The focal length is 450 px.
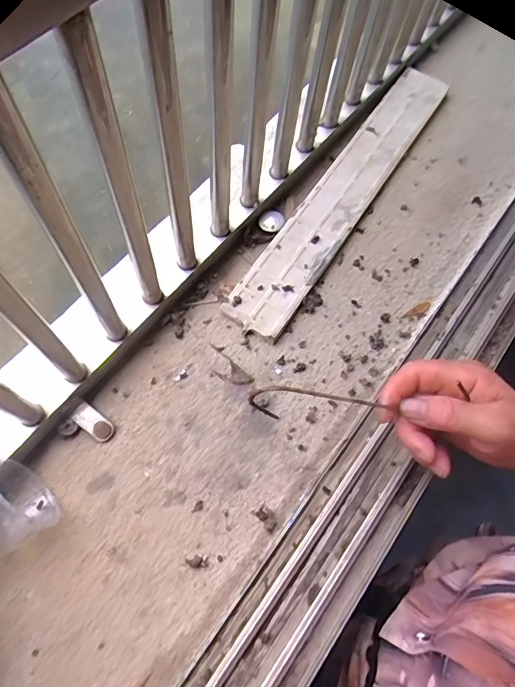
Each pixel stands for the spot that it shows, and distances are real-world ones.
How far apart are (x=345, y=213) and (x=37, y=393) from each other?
1.161ft

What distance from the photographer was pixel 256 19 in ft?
1.012

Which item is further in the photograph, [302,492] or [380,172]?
[380,172]

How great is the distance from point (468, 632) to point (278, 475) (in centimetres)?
17.4

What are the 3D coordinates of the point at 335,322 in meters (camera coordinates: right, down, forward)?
(0.078, -0.021, 0.452)

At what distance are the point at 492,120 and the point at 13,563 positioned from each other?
2.112 feet

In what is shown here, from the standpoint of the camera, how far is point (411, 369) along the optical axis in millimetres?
312

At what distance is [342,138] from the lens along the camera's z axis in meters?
0.538

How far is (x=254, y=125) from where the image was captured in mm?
387

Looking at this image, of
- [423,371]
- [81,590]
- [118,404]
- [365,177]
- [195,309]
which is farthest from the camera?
[365,177]

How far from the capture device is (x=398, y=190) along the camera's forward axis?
507 mm

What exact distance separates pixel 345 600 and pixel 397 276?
30.2 cm

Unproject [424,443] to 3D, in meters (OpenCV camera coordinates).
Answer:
(0.115, 0.069, 0.312)

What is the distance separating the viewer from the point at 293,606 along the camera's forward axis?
0.340m

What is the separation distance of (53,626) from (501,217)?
1.848 ft

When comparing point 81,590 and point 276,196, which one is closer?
point 81,590

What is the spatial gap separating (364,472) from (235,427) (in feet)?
0.388

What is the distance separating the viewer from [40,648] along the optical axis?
0.337m

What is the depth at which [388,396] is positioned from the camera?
1.042ft

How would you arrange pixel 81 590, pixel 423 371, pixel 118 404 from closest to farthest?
pixel 423 371 → pixel 81 590 → pixel 118 404

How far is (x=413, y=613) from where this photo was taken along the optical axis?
0.330 m

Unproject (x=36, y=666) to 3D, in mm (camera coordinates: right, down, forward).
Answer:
(-163, 237, 332)

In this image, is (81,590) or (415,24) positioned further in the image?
(415,24)
